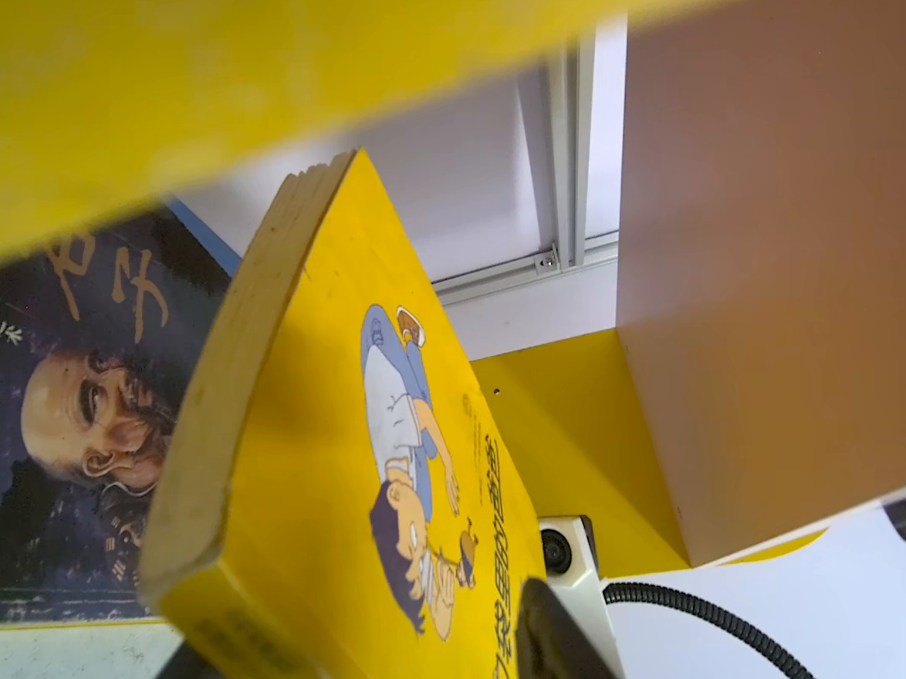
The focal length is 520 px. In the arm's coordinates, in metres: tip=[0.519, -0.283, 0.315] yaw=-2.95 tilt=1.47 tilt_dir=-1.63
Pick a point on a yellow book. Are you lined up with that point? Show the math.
Yellow book: at (387, 599)
Spot straight below the gripper: (388, 610)
Offset right in the image ~ -0.007 m
Offset up in the image ~ -0.002 m
Image right, in the arm's axes = (cos(yaw), sin(yaw)) = (cos(-2.95), sin(-2.95)) = (-0.982, -0.190)
Image up, in the arm's axes = (-sin(yaw), cos(yaw)) = (0.190, -0.982)
Move = offset right * image right + offset up * image up = -0.007 * (-0.982, -0.190) + (-0.002) * (0.190, -0.982) = (0.006, 0.003) m
Goal = tip + move = (0.519, -0.283) + (0.006, 0.003) = (0.525, -0.280) m
Length of the move = sqrt(0.006**2 + 0.003**2) = 0.007 m
Lined up (within 0.02 m)? 0.007 < 0.02, so yes
